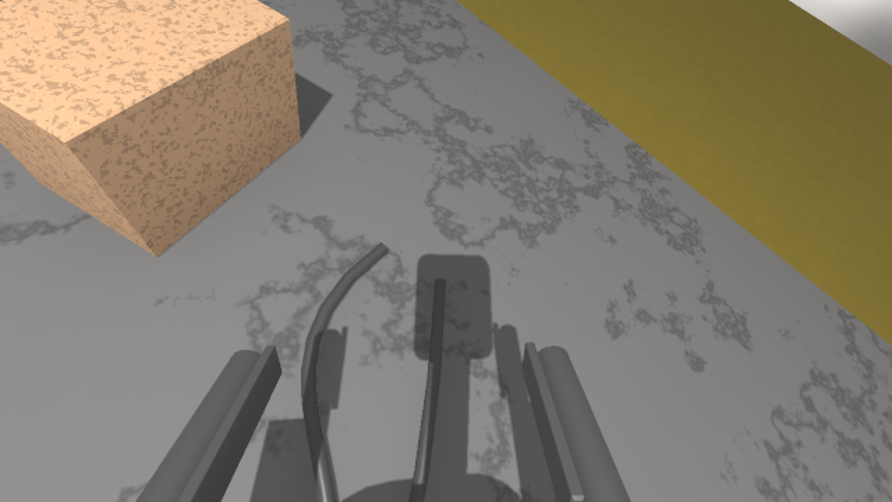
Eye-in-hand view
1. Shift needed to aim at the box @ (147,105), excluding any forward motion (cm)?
Left by 9.3 cm; up by 5.5 cm
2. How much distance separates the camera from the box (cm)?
13.7 cm
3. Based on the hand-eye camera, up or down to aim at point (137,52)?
Up
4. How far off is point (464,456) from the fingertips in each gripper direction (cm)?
Right by 2.1 cm; down by 8.9 cm; forward by 3.1 cm
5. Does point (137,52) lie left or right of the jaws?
Left
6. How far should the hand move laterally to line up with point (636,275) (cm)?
Right by 13.9 cm
